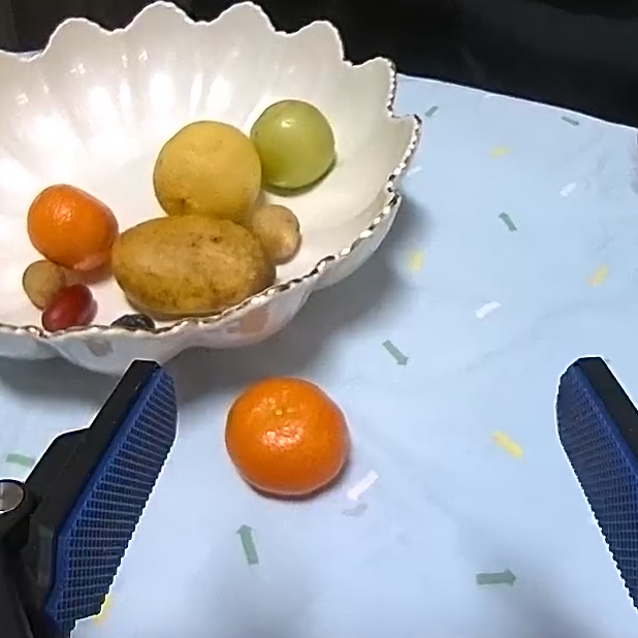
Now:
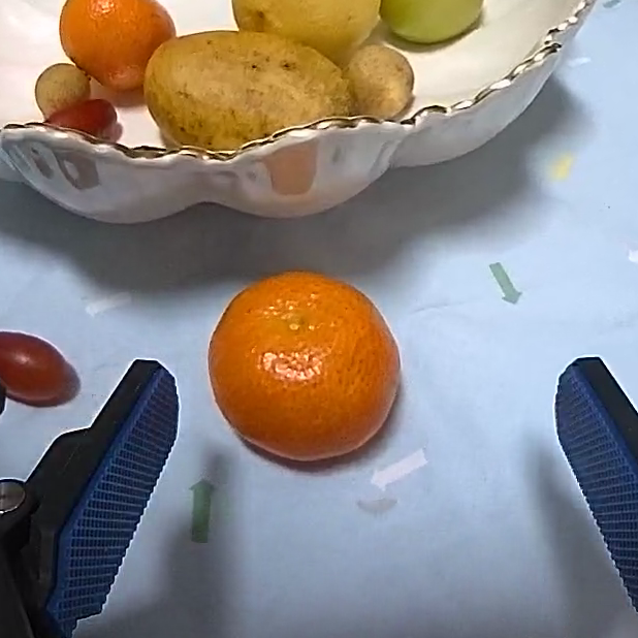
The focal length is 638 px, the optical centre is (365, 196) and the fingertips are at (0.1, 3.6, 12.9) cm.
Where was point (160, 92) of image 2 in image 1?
[131, 274]
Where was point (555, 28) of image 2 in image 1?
[393, 173]
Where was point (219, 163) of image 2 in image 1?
[210, 327]
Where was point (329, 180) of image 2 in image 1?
[275, 320]
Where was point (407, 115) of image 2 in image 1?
[309, 262]
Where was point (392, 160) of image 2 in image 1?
[309, 295]
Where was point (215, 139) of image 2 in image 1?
[178, 301]
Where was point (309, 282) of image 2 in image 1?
[277, 384]
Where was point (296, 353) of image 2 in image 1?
[286, 428]
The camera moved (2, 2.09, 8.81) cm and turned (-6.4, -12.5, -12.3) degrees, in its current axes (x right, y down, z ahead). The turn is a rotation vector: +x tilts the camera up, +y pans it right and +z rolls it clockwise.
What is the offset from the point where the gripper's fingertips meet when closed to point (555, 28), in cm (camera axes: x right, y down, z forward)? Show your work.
Match in image 1: (393, 173)
Lens distortion: too large to triangulate
Depth by eye ≈ 18.7 cm
Right of the camera ≈ 5.9 cm
Down from the camera ≈ -5.2 cm
Offset = (right, down, depth) - fingertips = (5.9, -5.2, 18.7) - (0.1, 3.6, 12.9) = (5.8, -8.8, 5.8) cm
Between the fingers? no
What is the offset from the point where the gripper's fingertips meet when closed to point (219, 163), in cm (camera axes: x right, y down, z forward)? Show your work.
Match in image 1: (210, 327)
Lens distortion: small
Without the rotation = (210, 327) rotated by (6.4, 12.5, 12.3) degrees = (337, 232)
Parallax in x = 337 - 219 = 118 px
Pixels from centre = 337 - 365 = -28 px
Depth = (focal length · move right - pixels from centre · move ahead) / parallax = (638 · 2 - (-28) · 8.81) / 118 = (1276 - (-246.68)) / 118 = 1522.68 / 118 = 12.9 cm
Right of the camera = (x - centre x) · depth / focal length = (219 - 365) · 12.9 / 638 = -3.0 cm
Down from the camera = (y - centre y) · depth / focal length = (163 - 196) · 12.9 / 638 = -0.7 cm
Offset = (right, down, depth) - fingertips = (-3.0, -0.7, 12.9) - (0.1, 3.6, 12.9) = (-3.1, -4.3, 0.0) cm
Between the fingers? no
